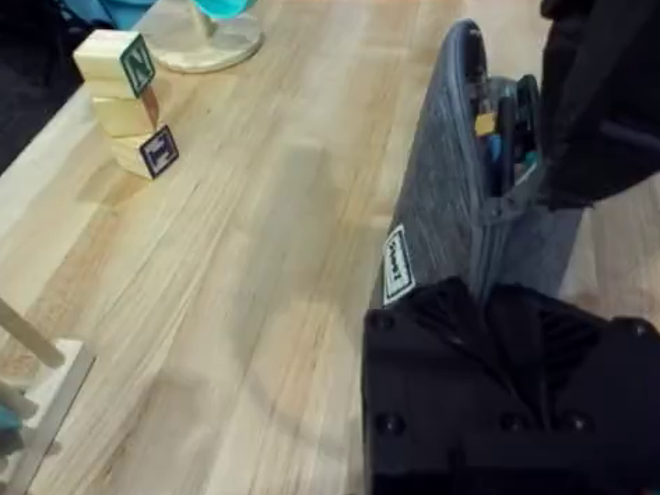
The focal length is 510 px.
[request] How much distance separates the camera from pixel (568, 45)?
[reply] About 167mm.
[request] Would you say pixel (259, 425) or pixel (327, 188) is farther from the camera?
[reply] Pixel (327, 188).
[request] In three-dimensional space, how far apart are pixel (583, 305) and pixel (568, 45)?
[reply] About 160mm.
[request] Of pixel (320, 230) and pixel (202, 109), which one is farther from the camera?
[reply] Pixel (202, 109).
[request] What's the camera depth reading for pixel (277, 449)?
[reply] About 239mm.
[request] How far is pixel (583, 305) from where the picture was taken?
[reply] About 276mm.
